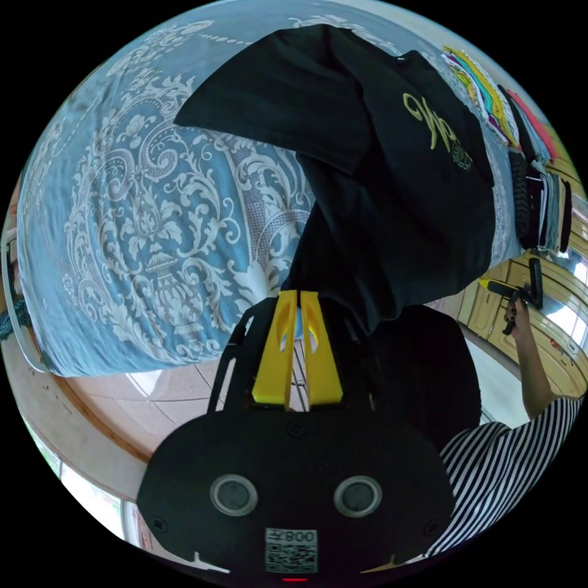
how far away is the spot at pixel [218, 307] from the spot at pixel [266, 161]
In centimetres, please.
19.8 cm
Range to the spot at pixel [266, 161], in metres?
0.166 m
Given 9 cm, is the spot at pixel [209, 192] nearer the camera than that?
no
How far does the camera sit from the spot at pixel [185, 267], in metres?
0.193 m
